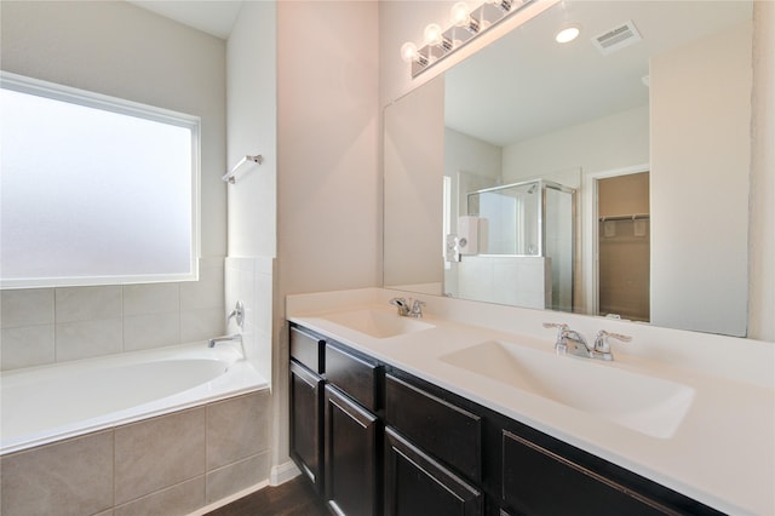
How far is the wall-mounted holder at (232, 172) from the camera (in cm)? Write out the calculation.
Edge pixels: (224, 181), (260, 154)
Actual size ≈ 25.8 cm
Apparent size = sqrt((260 - 224)^2 + (181 - 154)^2) = 45 px
Focal length ≈ 300 px
Depth = focal length * actual size / apparent size = 300 * 25.8 / 45 = 172.0 cm
